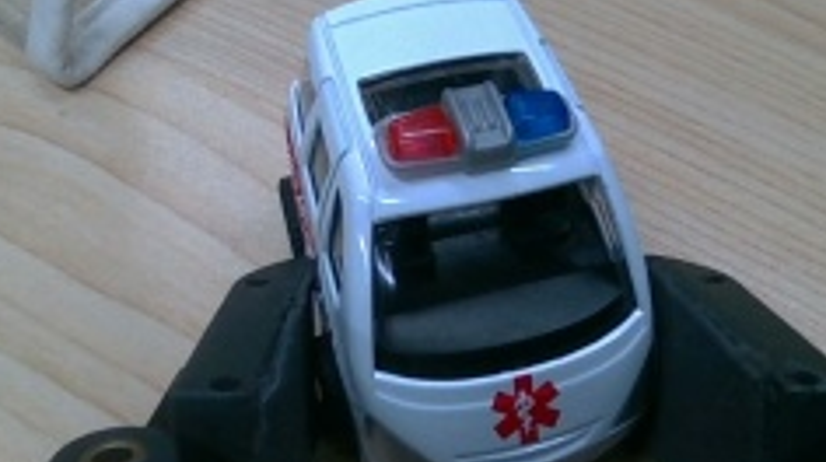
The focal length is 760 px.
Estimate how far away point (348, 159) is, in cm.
8.1
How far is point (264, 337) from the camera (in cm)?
7.7
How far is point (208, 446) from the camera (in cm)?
6.7
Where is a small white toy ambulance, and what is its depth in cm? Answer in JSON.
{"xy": [467, 229], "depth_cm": 8.6}
